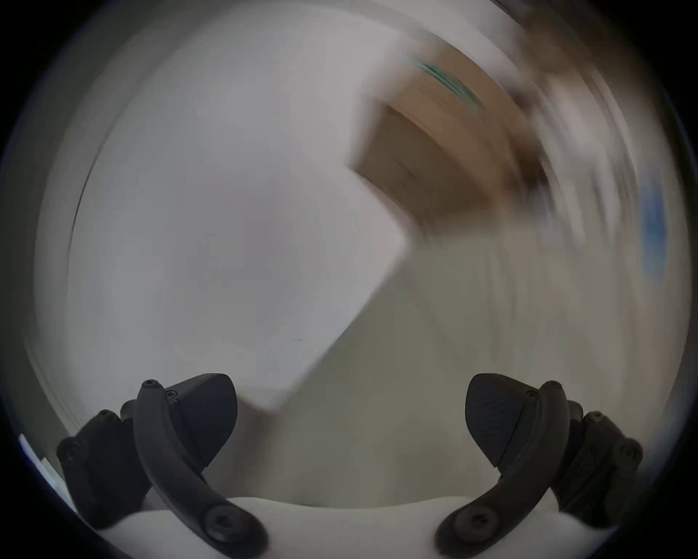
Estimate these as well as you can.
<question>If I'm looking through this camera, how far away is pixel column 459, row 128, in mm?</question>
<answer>Pixel column 459, row 128 sits about 437 millimetres away.</answer>
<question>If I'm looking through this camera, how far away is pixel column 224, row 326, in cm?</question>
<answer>Roughly 109.5 centimetres from the viewpoint.</answer>
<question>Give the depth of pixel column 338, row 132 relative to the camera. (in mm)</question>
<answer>Looks like 959 millimetres.</answer>
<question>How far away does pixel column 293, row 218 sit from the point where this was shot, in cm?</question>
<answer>It's about 103.6 centimetres away.</answer>
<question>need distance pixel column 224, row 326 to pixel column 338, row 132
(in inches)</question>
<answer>Looks like 51.6 inches.</answer>
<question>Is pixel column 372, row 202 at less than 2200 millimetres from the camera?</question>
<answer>Yes</answer>
